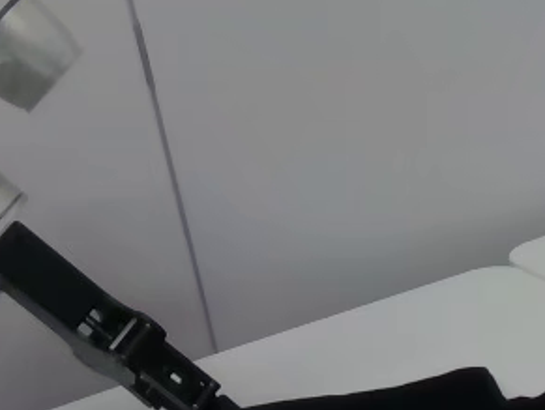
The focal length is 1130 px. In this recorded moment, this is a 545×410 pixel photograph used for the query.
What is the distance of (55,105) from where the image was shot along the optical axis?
0.78 m

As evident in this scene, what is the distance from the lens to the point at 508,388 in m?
0.64

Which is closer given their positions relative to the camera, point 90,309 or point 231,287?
point 90,309

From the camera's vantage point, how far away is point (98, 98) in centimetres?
78.4

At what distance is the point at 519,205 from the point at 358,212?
138mm

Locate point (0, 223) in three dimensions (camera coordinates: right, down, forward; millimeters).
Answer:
(-121, 8, 518)

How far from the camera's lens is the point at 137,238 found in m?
0.82

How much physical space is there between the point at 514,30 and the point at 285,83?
186mm

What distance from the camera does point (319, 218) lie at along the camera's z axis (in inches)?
33.59

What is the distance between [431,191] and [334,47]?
14.1cm

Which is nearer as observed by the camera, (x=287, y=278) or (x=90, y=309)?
(x=90, y=309)

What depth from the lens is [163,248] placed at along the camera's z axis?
825 mm

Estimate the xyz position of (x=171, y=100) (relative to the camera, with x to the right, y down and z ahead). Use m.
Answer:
(-0.071, -0.074, 0.799)

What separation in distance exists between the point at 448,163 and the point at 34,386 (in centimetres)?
34.8

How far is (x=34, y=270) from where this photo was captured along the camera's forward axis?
52.5cm

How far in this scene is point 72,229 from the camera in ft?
2.63

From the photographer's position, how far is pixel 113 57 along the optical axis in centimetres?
78.0

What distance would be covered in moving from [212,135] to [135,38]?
0.289 feet

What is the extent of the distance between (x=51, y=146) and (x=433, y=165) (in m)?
0.29

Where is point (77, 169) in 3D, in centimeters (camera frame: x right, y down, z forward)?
(-13.4, -2.5, 79.3)

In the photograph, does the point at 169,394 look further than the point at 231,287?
No
